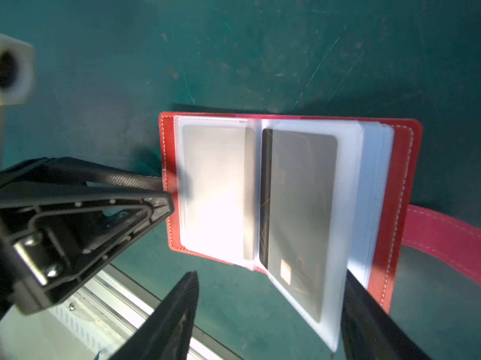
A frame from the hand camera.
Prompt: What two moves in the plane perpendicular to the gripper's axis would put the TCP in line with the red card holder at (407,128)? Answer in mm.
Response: Right: 67 mm; up: 64 mm.

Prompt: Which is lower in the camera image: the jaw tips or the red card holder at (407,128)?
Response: The jaw tips.

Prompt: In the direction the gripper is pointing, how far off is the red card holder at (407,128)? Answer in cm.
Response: 2.8 cm.

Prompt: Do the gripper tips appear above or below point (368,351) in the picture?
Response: Above.

